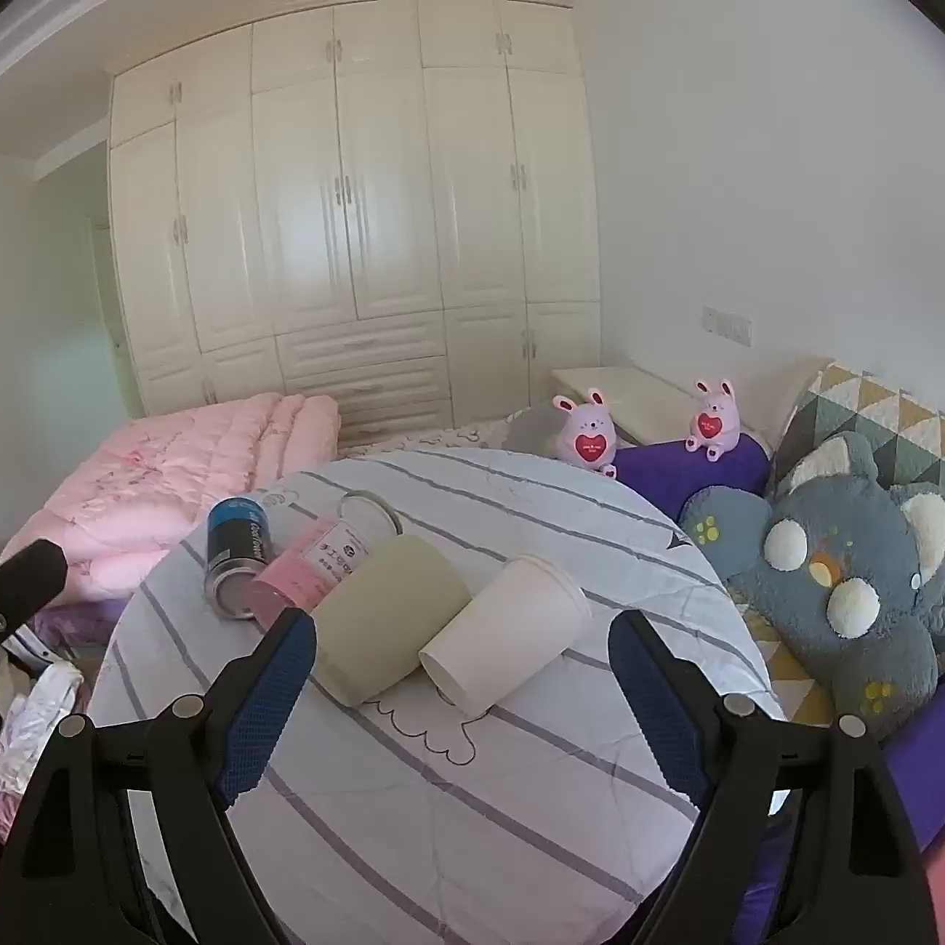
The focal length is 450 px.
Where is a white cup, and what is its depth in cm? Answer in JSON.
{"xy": [526, 618], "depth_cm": 25.4}
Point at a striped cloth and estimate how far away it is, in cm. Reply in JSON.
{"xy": [397, 818], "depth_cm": 19.2}
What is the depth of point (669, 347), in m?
1.540
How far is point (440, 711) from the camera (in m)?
0.256
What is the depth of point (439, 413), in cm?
216.9
